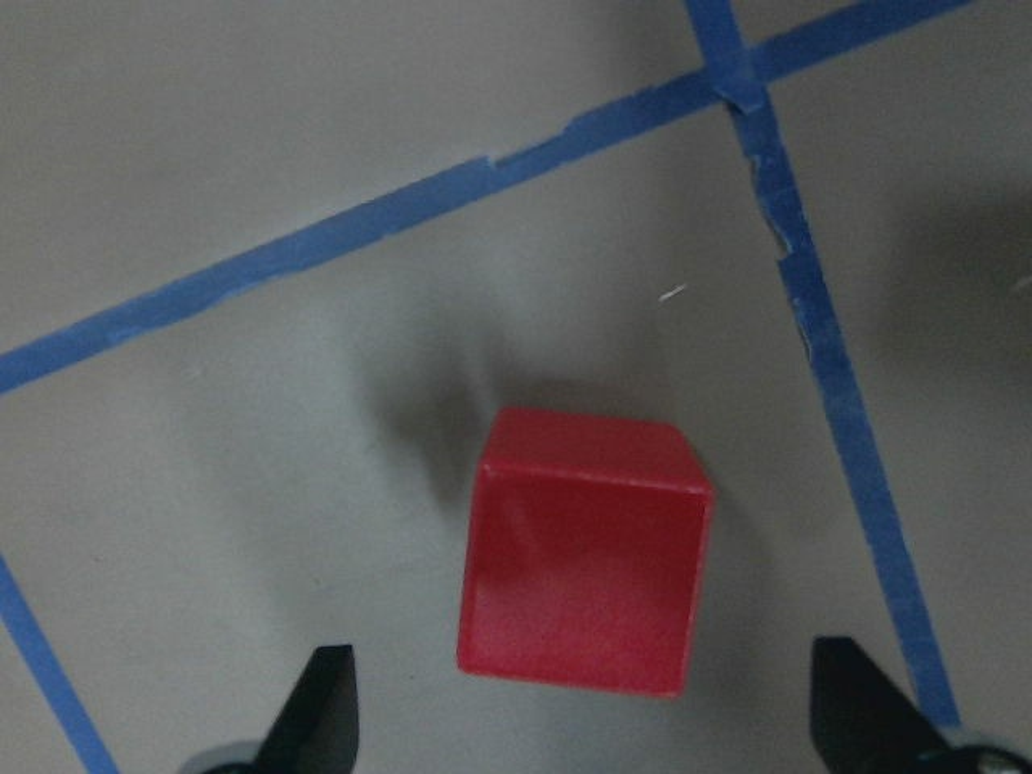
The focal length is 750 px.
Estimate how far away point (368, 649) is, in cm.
22.0
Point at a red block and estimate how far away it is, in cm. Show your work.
Position in the image: (589, 524)
Endpoints: (470, 536), (702, 565)
Span in the image = √((702 - 470)² + (565 - 536)²) = 234 px
Physical span ≈ 4.8 cm
Depth = focal length × physical span / span in the image = 750 × 4.8 / 234 = 15.4 cm
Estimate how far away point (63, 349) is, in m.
0.203
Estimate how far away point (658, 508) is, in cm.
15.3
